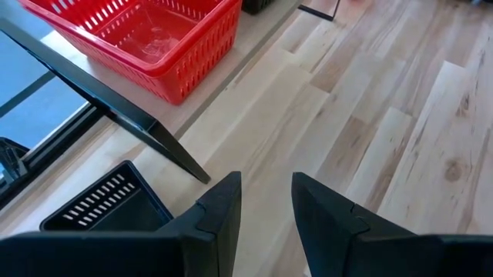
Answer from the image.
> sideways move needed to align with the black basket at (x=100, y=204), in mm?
Left by 193mm.
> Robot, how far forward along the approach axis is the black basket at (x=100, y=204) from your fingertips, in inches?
6.4in.
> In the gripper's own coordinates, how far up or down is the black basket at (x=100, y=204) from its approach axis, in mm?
Down by 123mm.
